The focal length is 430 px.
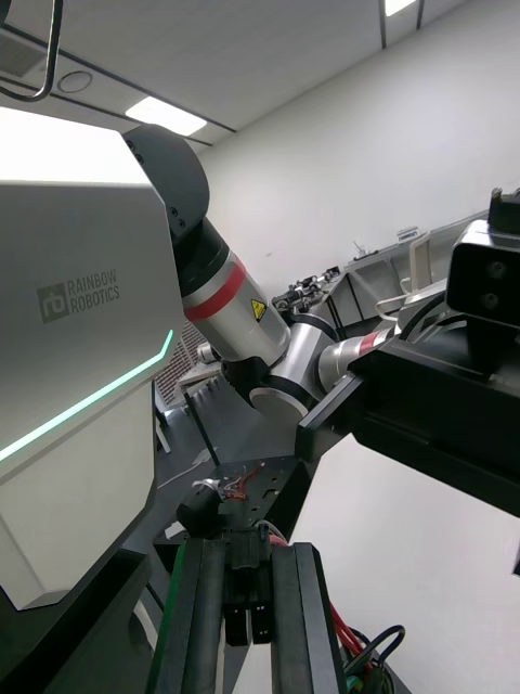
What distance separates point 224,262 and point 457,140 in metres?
4.561

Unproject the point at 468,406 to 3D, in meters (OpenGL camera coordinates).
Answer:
(0.103, -0.028, -0.203)

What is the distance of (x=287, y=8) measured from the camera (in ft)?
9.566

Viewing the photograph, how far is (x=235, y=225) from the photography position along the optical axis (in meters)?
5.139

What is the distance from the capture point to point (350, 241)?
4.695 metres

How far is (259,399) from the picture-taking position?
1.529 ft

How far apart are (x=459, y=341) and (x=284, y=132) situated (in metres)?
4.985

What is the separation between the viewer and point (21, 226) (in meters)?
0.173

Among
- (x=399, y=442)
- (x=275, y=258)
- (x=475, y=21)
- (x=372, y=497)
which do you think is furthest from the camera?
(x=275, y=258)

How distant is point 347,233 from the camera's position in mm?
4683

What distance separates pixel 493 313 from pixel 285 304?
3.059m

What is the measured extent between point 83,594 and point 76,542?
10.7 centimetres

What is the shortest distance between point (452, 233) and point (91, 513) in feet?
15.543

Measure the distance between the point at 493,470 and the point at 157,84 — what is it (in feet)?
12.335

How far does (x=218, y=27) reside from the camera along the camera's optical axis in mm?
2841

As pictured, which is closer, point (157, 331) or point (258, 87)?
point (157, 331)

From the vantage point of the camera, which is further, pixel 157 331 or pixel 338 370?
pixel 338 370

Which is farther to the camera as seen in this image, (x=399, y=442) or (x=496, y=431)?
(x=399, y=442)

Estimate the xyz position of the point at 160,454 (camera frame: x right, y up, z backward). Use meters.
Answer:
(-0.767, -0.879, -3.509)

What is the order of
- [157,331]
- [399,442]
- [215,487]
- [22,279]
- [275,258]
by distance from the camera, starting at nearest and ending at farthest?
[22,279] < [399,442] < [157,331] < [215,487] < [275,258]

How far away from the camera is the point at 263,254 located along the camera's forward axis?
5.112 m

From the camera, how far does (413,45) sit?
13.012 feet

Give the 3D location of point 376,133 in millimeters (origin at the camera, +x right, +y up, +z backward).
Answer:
(1246, 2181, -4302)
